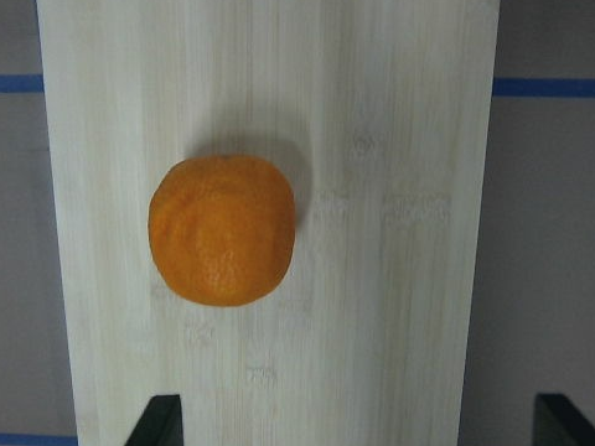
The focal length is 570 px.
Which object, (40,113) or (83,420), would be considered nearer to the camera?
(40,113)

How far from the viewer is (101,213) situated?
12.01 inches

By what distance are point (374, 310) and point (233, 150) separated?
114mm

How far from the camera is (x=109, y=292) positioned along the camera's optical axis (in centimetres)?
31.8

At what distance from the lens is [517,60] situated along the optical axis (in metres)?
0.280

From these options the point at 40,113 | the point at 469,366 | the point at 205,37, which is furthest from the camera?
the point at 469,366

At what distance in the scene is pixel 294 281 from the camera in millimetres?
309

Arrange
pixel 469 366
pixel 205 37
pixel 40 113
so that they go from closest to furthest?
pixel 205 37 < pixel 40 113 < pixel 469 366

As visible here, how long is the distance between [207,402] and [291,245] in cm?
12.7

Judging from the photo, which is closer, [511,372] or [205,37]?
[205,37]

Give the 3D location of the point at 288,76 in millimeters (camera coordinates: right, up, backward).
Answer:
(-5, 72, -279)

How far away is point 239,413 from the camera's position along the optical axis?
33.3 centimetres

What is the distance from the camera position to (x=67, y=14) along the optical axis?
278mm

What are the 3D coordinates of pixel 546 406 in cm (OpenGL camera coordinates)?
(6.0, -4.4, -13.8)

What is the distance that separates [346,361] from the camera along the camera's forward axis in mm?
321

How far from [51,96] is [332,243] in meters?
0.161

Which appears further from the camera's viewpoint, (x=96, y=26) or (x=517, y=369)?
(x=517, y=369)

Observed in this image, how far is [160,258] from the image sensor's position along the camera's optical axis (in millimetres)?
241

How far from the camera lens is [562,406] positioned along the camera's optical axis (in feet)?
0.447

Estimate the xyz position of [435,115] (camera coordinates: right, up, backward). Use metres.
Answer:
(0.068, 0.053, -0.281)

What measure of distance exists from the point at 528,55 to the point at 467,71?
0.033 metres

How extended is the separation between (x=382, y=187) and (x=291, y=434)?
153 mm

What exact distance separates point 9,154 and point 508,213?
0.879ft
